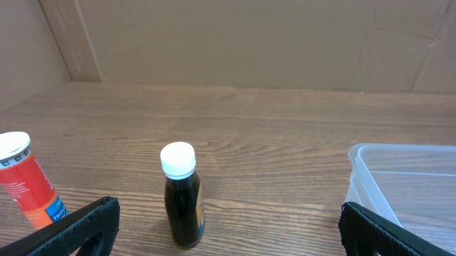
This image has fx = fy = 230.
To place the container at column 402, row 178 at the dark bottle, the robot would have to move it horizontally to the left in the image.
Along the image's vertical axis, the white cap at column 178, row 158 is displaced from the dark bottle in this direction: up.
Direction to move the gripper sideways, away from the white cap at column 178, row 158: right.
